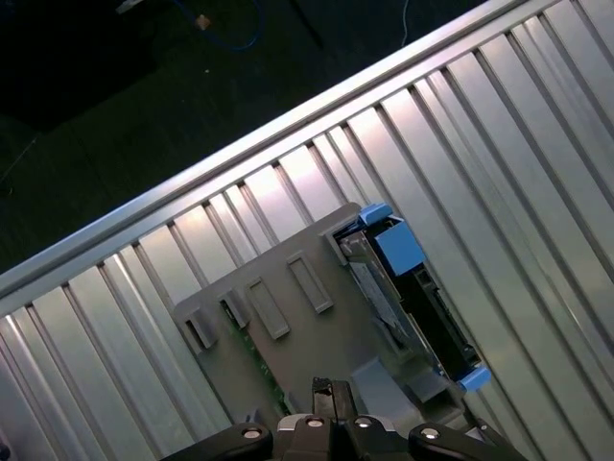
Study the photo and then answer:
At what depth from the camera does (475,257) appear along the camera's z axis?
1.232 feet

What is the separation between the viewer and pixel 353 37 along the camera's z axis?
1.238 m

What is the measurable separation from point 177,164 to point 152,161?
0.277 ft

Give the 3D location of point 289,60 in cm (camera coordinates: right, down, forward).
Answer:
(-6.0, -57.1, 123.2)

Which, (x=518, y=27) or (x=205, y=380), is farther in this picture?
(x=518, y=27)

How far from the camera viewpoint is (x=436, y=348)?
218 mm

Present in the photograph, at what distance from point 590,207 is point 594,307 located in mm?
100

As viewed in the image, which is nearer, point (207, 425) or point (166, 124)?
point (207, 425)

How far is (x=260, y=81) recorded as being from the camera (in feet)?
4.024

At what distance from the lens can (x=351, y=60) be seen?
1232mm

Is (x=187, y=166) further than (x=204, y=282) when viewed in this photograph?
Yes

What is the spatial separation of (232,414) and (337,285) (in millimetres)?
157

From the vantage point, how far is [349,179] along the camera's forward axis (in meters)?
0.378

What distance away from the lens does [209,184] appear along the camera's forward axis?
0.376m

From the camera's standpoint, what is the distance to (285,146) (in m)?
0.379

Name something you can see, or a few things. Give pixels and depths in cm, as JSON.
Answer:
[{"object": "disk", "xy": [403, 289], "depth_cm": 22.0}, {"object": "stand", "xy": [317, 327], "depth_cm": 36.0}]

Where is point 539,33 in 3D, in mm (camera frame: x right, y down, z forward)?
(241, -210, 389)

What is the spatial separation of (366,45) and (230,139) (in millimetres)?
540
